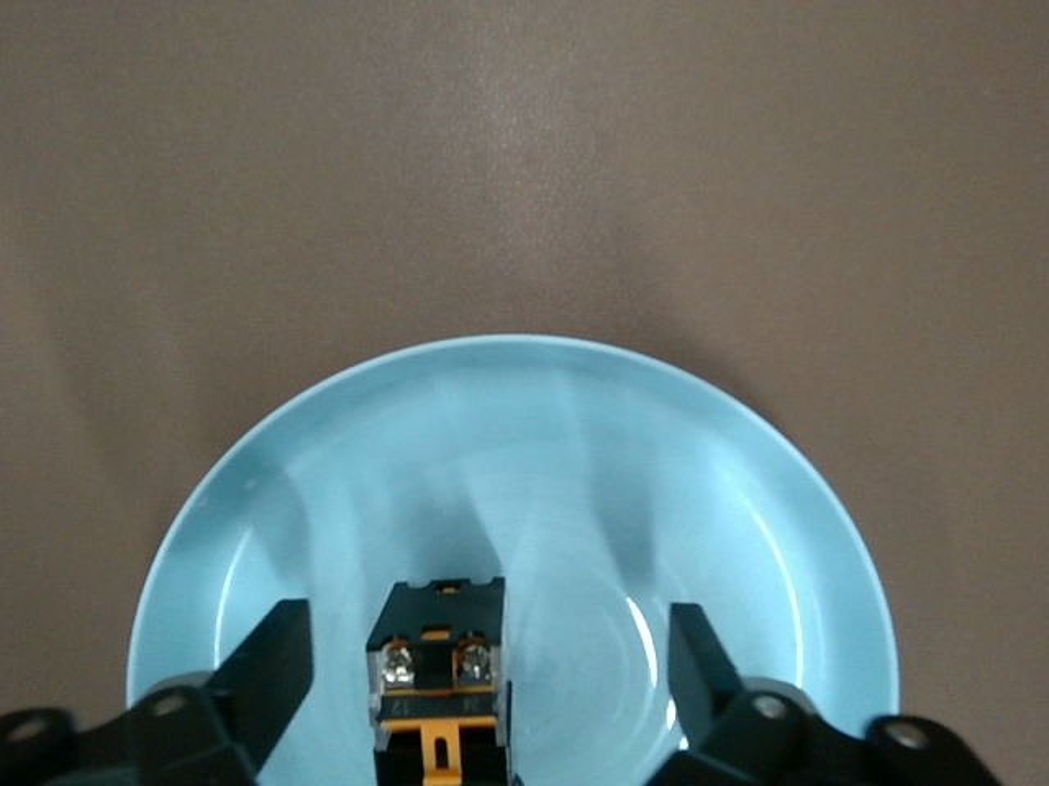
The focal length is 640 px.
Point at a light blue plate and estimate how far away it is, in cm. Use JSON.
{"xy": [577, 470], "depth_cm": 16.1}
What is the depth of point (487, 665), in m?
0.14
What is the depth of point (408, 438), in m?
0.16
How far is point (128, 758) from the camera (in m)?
0.10
